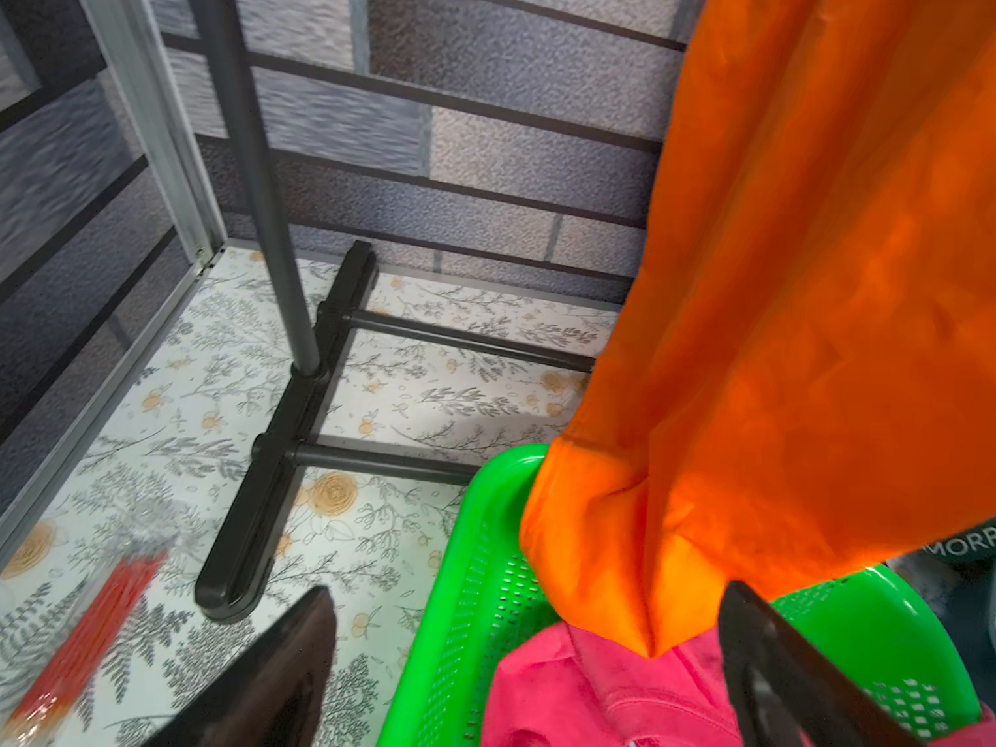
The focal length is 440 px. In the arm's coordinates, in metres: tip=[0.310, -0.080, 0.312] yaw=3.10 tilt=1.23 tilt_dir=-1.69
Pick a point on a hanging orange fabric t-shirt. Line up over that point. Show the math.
Hanging orange fabric t-shirt: at (872, 302)
Going straight down, the gripper lands at: (442, 727)
Error right in the image ≈ 0.117 m
Error up in the image ≈ 0.087 m
Image right, in the arm's axes = (cos(yaw), sin(yaw)) = (cos(3.10), sin(3.10)) = (-0.999, 0.042)
Image up, in the arm's axes = (-sin(yaw), cos(yaw)) = (-0.042, -0.999)
Move = error right * image right + error up * image up = 0.117 * (-0.999, 0.042) + 0.087 * (-0.042, -0.999) = (-0.121, -0.082) m
New position = tip + move = (0.310, -0.080) + (-0.121, -0.082) = (0.189, -0.162) m
Distance to move = sqrt((-0.121)^2 + (-0.082)^2) = 0.146 m
Lined up before the move (within 0.02 m)? 0.146 >= 0.02, so no
